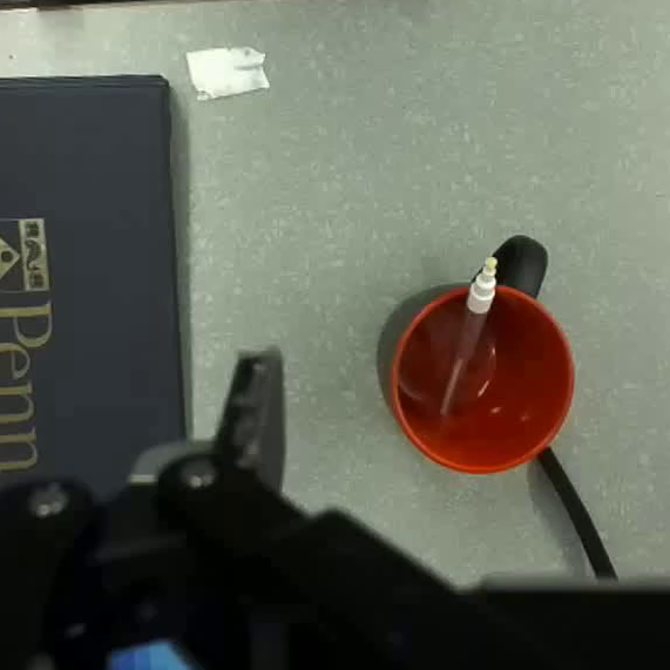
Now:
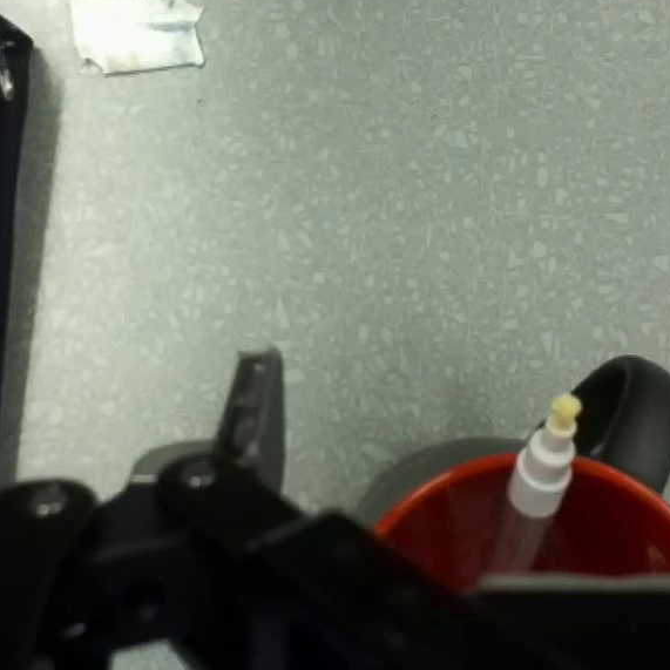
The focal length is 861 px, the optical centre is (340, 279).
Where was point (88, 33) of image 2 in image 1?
[200, 75]
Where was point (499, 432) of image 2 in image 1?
[453, 281]
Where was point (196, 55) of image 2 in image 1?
[265, 83]
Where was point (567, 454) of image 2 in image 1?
[492, 283]
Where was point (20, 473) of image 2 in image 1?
[190, 332]
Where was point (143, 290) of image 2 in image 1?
[248, 222]
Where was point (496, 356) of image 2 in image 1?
[449, 240]
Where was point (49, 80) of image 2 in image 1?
[179, 105]
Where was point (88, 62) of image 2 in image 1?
[202, 92]
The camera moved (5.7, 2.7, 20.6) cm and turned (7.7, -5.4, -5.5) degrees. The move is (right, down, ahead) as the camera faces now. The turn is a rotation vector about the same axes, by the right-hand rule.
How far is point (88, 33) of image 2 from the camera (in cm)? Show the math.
Same point in image 1: (200, 75)
Lens distortion: small
Without the rotation = (200, 75) rotated by (-7.7, 5.4, 5.5) degrees = (299, 187)
Shift in x = 299 − 88 = 211 px
Pixels from centre = 299 − 340 = -41 px
Depth = (focal length × move right − pixels from centre × move ahead) / shift = (861 × 5.7 − (-41) × 20.6) / 211 = (4907.7 − (-844.6)) / 211 = 5752.3 / 211 = 27.3 cm
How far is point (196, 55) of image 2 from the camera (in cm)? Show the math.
Same point in image 1: (265, 83)
Lens distortion: small
Without the rotation = (265, 83) rotated by (-7.7, 5.4, 5.5) degrees = (360, 200)
Shift in x = 360 − 196 = 164 px
Pixels from centre = 360 − 340 = 20 px
Depth = (focal length × move right − pixels from centre × move ahead) / shift = (861 × 5.7 − 20 × 20.6) / 164 = (4907.7 − 412) / 164 = 4495.7 / 164 = 27.4 cm
